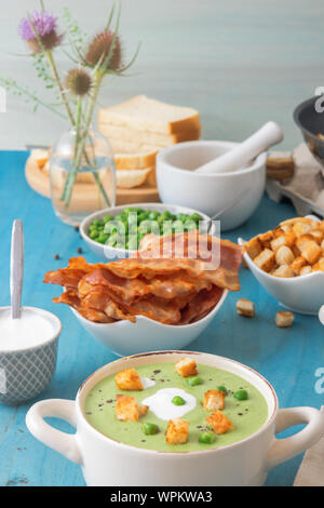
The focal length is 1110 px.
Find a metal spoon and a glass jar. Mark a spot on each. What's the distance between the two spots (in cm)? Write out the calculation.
Metal spoon: at (16, 268), depth: about 85.0 cm
Glass jar: at (81, 175), depth: about 111.3 cm
Difference across the image: about 9.4 cm
Depth difference = 111.3 - 85.0 = 26.3 cm
Total distance = sqrt(difference across the image^2 + depth difference^2) = sqrt(9.4^2 + 26.3^2) = 27.9 cm
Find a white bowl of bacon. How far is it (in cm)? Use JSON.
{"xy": [152, 292], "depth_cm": 84.1}
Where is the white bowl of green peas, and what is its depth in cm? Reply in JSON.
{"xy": [135, 226], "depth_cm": 103.6}
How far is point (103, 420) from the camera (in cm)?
71.2
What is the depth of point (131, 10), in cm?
147.1
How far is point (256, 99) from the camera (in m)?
1.523
